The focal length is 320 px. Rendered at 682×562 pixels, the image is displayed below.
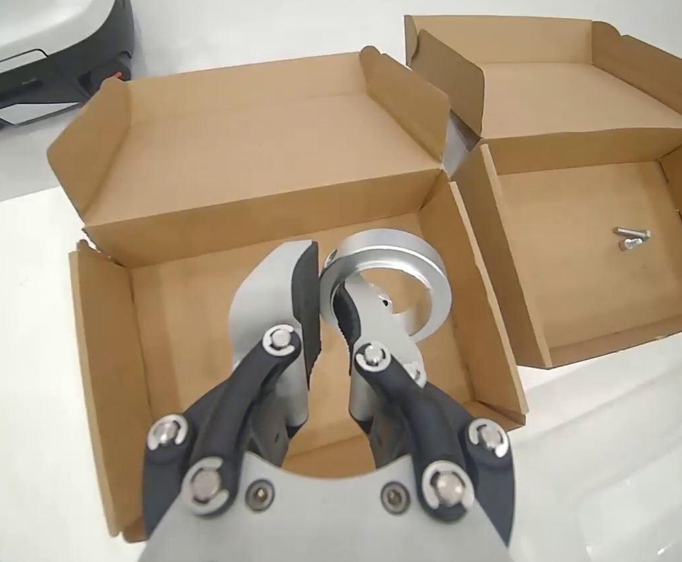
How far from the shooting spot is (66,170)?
229mm

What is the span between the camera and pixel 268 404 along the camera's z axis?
0.077 meters

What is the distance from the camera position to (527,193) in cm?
36.9

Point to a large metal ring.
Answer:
[387, 281]

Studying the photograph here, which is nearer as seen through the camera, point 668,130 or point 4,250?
point 4,250

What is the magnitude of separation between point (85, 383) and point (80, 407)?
3.38 inches

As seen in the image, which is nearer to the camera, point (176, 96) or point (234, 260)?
point (234, 260)

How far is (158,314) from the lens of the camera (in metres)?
0.287

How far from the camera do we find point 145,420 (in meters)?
0.256

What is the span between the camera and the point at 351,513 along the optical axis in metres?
0.054

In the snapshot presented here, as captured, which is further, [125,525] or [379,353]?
[125,525]

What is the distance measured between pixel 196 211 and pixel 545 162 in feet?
1.236

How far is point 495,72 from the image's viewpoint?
41.5 cm

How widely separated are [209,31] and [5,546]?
57.45 inches

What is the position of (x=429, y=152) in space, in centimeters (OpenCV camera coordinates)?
(8.4, -12.1, 29.9)

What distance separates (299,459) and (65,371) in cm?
22.5

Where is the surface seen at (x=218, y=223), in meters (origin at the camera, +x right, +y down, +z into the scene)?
(-0.108, -0.050, 0.272)

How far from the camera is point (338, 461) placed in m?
0.260
